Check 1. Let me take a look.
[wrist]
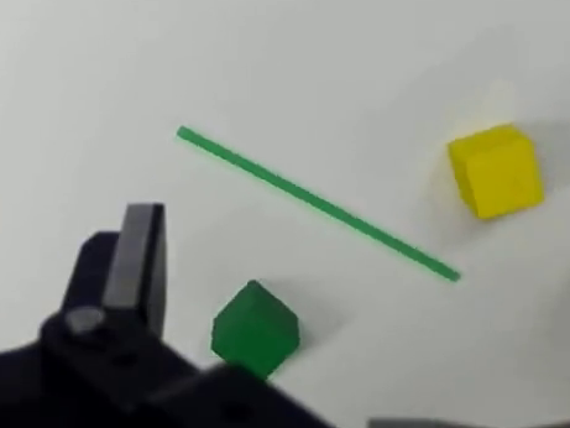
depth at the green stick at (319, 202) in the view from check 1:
26.1 inches
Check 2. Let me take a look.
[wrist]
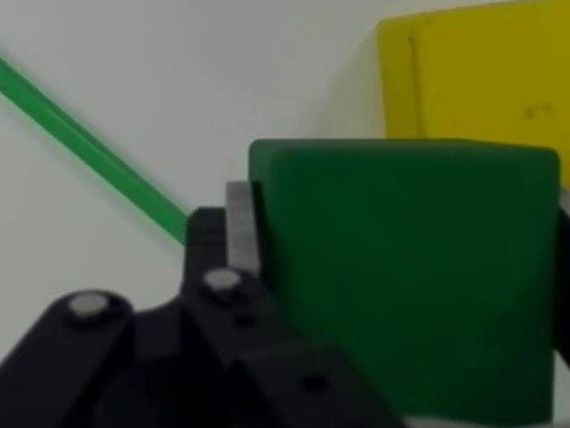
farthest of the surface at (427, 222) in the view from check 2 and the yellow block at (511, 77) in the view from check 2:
The yellow block at (511, 77) in the view from check 2
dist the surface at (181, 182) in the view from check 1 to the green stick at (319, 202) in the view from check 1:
4.3 inches
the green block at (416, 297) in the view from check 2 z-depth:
6.0 inches
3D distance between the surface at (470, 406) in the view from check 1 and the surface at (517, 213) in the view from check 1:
6.7 inches
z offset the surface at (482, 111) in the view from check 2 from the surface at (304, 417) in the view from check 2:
5.0 inches
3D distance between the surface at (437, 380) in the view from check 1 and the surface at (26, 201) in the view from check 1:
14.3 inches
